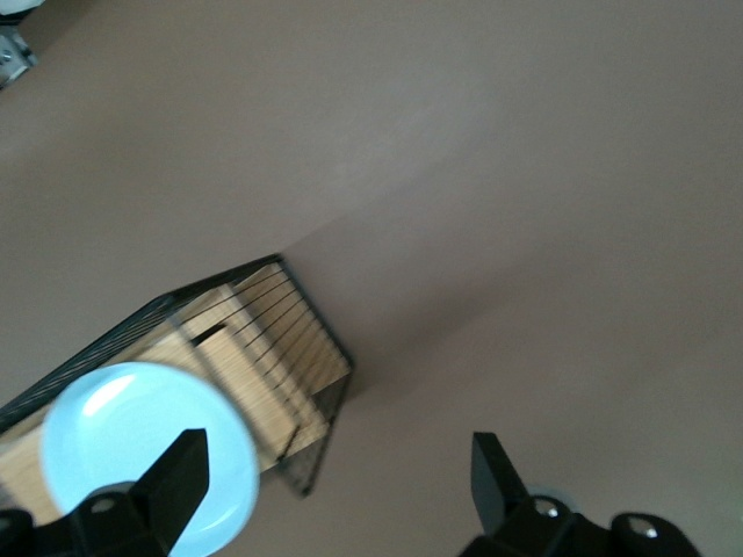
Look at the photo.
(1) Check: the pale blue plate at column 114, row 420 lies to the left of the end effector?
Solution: Yes.
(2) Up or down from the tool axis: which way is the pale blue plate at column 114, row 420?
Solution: Down.
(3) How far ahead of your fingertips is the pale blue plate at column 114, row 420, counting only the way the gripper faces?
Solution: 192 mm.
